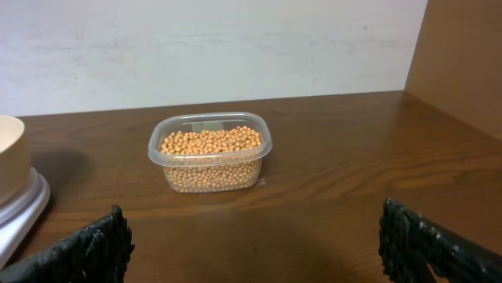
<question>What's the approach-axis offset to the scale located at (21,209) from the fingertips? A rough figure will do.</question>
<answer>The axial distance from the jaws to the scale is 16 cm.</answer>
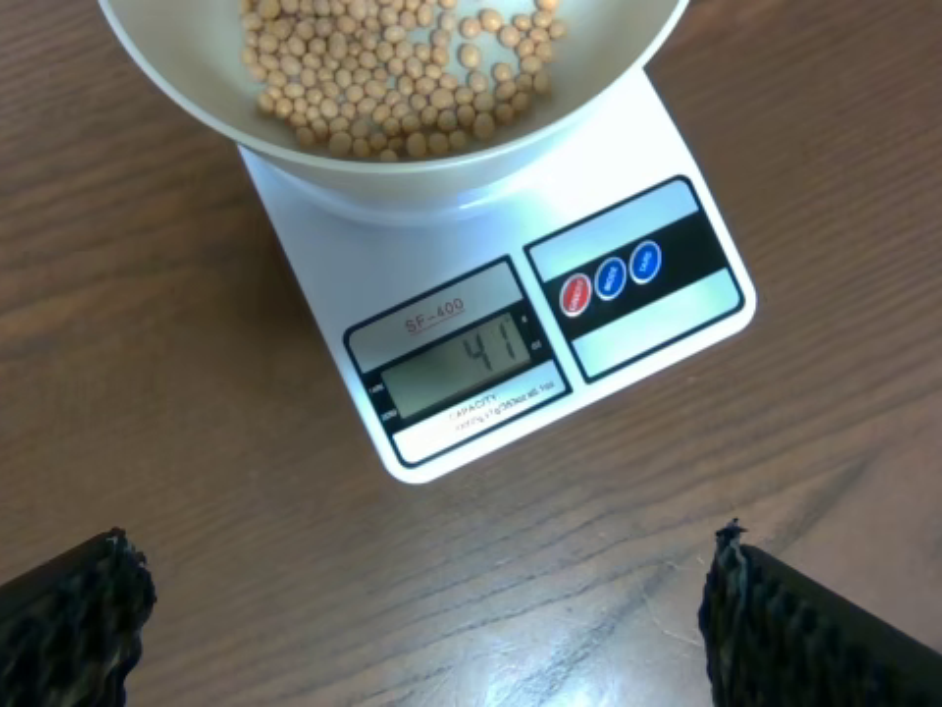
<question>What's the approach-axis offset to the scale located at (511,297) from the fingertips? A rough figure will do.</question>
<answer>The axial distance from the jaws to the scale is 15 cm.</answer>
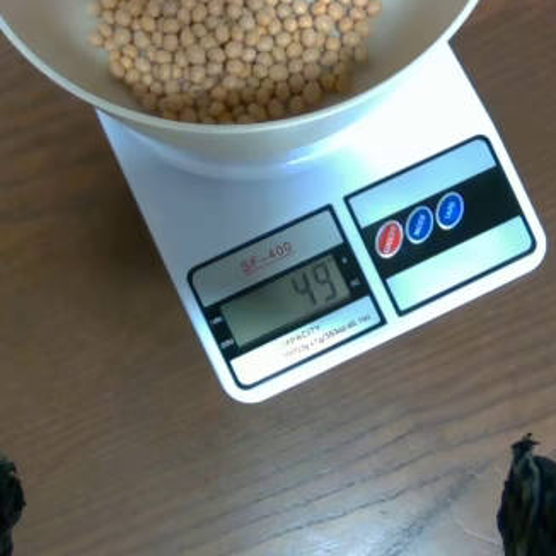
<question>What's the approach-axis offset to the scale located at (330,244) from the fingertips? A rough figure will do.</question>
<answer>The axial distance from the jaws to the scale is 15 cm.</answer>
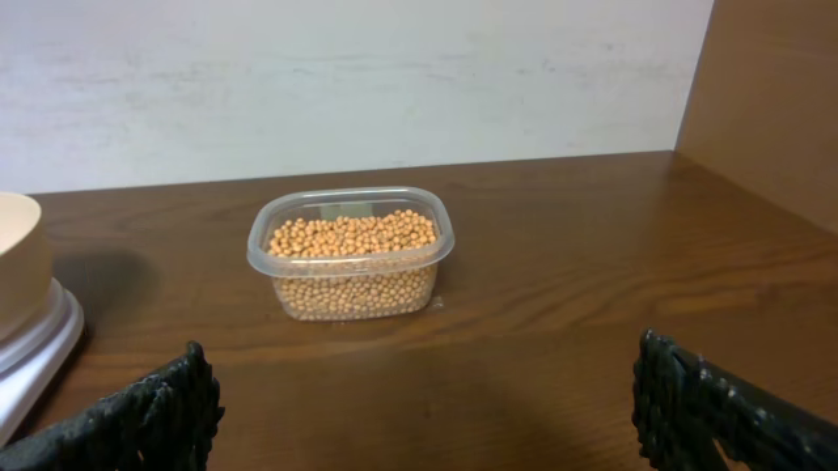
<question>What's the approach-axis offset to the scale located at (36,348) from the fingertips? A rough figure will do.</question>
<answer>The axial distance from the jaws to the scale is 16 cm.</answer>
